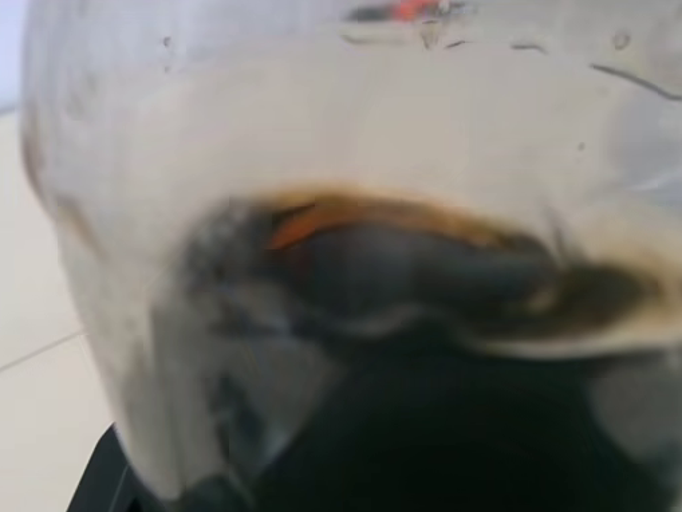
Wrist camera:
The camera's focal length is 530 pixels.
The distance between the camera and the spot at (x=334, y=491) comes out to 6.6 cm.
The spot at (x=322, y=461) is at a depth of 7.2 cm.
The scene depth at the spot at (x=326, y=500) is 6.5 cm.
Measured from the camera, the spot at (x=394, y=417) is 8.4 cm away.
